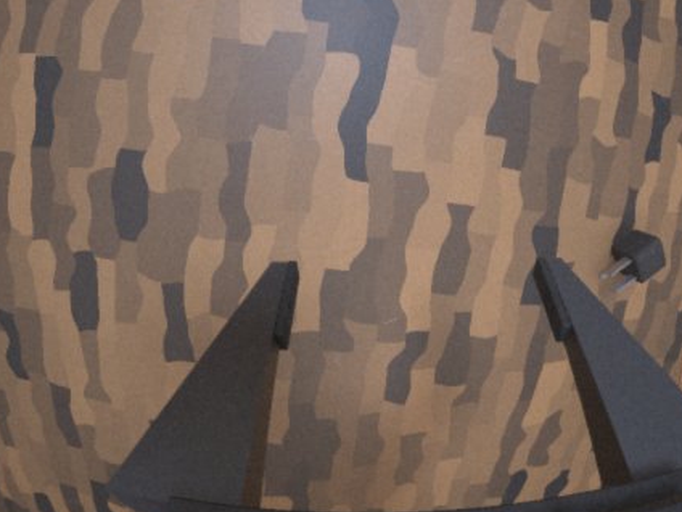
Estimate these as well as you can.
Question: What is the depth separation between the spot at [60, 108] and the spot at [45, 433], the farther of the two?
Answer: about 5.3cm

Question: What's the 3D distance the spot at [639, 208] to the spot at [600, 152]?
Answer: about 4.9cm

Question: Between the spot at [346, 234] and the charger at [636, 258], what's the distance?
Answer: about 16.4cm

Question: Could you tell me how far apart the spot at [650, 81] and the spot at [427, 234] really are?
Answer: about 17.2cm

Question: The charger at [636, 258] is how far from the camera?
Answer: about 21.9cm

Question: Compute the depth of the spot at [600, 152] in camera coordinates.
Answer: about 22.7cm

Question: Tell me the distance from the camera to the spot at [427, 234].
Answer: about 23.3cm

